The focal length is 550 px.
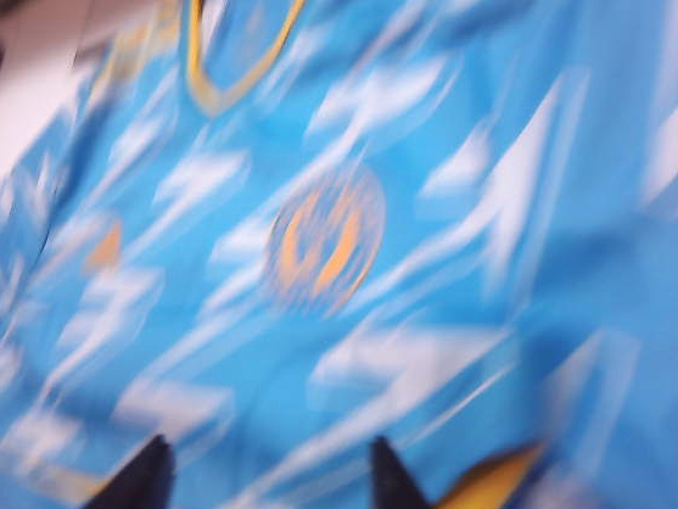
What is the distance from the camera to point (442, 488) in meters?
0.21

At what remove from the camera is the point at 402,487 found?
3.51 inches

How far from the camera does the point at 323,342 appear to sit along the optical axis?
26.3cm

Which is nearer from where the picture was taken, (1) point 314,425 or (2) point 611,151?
(2) point 611,151

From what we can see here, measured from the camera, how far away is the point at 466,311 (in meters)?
0.23

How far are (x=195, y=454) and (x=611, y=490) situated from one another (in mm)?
199

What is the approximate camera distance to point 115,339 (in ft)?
1.21

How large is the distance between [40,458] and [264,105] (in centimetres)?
28.3

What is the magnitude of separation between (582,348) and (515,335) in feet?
0.08

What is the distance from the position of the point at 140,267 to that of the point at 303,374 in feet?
0.56

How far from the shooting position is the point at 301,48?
13.30 inches

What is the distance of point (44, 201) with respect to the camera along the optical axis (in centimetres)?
50.0

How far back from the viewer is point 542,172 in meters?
0.22

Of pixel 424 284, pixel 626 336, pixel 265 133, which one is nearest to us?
pixel 626 336

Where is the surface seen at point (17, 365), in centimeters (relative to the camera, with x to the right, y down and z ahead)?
(-25.5, 8.8, 43.8)

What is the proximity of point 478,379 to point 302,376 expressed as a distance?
0.09 m

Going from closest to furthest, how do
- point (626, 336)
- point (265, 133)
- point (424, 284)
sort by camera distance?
point (626, 336) < point (424, 284) < point (265, 133)

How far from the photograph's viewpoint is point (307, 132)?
313 millimetres

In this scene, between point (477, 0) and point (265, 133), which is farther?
point (265, 133)

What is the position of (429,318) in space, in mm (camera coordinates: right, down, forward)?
(38, 27, 234)

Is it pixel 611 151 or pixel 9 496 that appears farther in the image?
pixel 9 496

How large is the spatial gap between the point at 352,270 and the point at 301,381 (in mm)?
58

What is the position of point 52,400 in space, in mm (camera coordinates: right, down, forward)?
(-202, 103, 391)
